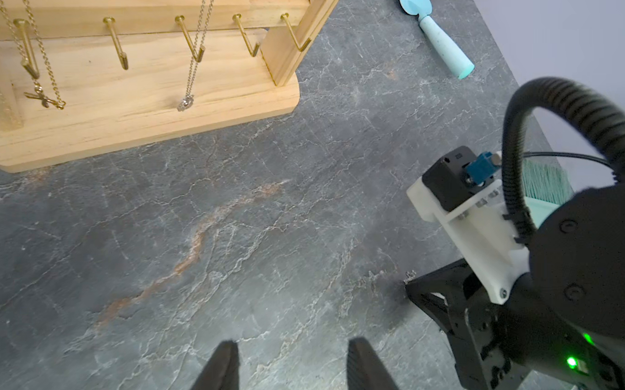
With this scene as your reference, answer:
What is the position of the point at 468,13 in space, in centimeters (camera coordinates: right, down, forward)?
(27.9, -30.8, 57.0)

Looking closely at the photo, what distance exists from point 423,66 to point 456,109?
0.074m

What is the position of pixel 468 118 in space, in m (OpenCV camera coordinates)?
(0.223, -0.104, 0.463)

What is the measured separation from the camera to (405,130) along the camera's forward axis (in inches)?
15.27

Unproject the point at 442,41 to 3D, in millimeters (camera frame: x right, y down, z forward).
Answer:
(186, -209, 455)

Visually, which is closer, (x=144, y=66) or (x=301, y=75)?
(x=144, y=66)

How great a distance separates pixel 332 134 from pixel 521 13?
50.9 centimetres

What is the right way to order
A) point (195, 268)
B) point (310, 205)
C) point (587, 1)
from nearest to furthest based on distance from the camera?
point (195, 268) < point (310, 205) < point (587, 1)

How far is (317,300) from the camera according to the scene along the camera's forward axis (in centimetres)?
26.5

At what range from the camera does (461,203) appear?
19.0cm

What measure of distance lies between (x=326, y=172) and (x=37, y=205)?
0.755ft

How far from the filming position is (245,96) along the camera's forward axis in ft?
0.905

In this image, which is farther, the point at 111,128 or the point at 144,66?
the point at 144,66

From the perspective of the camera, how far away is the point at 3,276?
0.171 metres

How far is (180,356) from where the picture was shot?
0.672 feet

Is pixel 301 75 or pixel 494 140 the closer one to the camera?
pixel 301 75

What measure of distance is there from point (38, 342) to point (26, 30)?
0.162 metres

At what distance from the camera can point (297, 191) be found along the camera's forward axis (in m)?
0.287

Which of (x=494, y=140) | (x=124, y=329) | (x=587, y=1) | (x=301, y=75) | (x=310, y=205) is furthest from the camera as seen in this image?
(x=587, y=1)

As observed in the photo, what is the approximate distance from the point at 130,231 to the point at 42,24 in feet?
0.412

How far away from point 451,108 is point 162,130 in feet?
1.271

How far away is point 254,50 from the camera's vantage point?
0.199 metres

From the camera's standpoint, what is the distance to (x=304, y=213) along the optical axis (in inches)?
11.17
